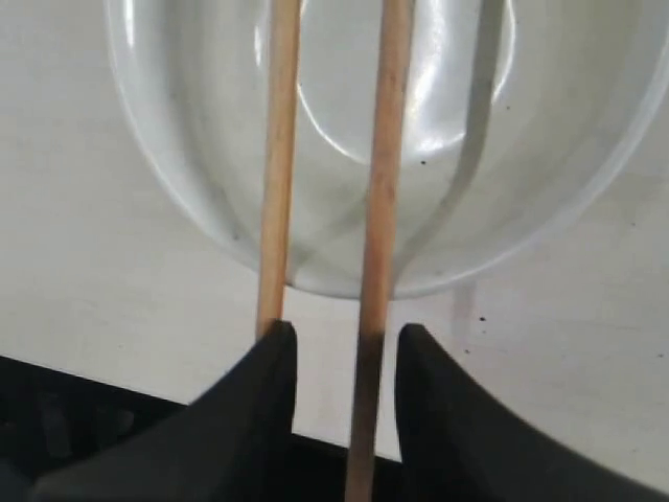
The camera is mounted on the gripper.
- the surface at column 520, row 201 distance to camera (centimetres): 12
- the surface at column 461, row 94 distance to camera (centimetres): 15
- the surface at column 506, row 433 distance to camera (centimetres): 7
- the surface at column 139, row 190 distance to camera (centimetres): 21
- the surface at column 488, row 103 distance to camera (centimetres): 15
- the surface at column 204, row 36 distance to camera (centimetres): 15
